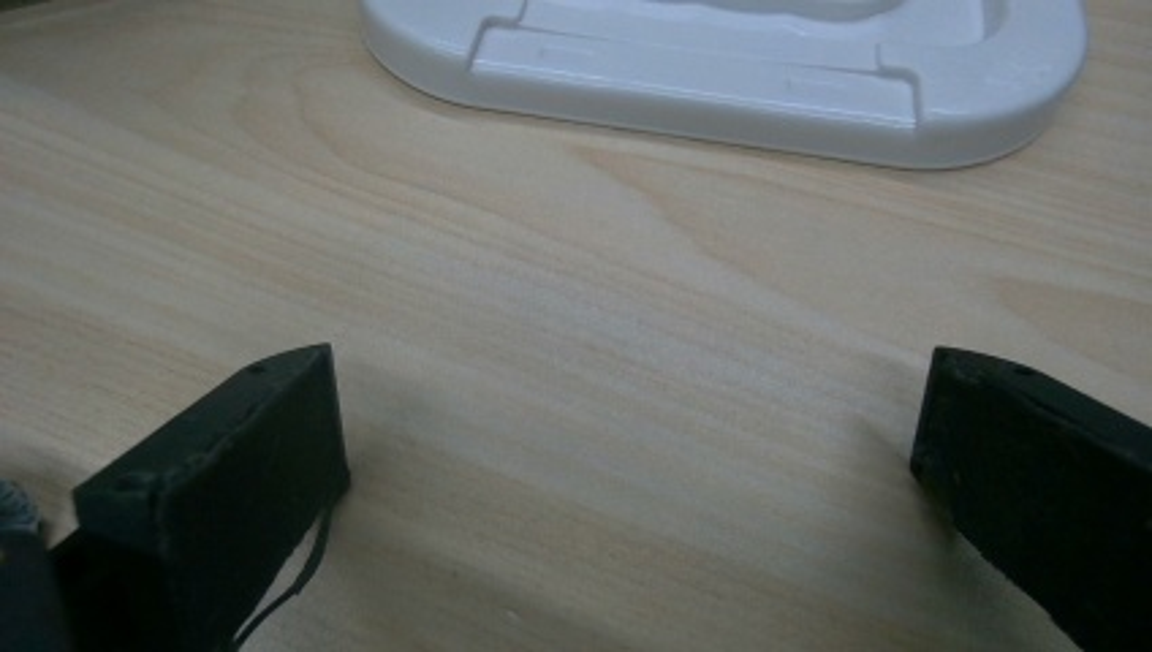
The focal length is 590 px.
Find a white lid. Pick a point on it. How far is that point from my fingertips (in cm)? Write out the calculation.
Where the fingertips would meet: pixel (621, 360), depth ≈ 11.2 cm
White lid: pixel (889, 82), depth ≈ 12.2 cm
Ahead = object depth - fingertip depth = 12.2 - 11.2 = 1.0 cm
Right of the fingertips ≈ 5.7 cm
Down from the fingertips ≈ -5.7 cm
Total distance = √(ahead² + right² + down²) = √(1.0² + 5.7² + (-5.7)²) = 8.1 cm
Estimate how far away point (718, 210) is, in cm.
12.1
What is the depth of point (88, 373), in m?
0.105
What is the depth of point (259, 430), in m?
0.064
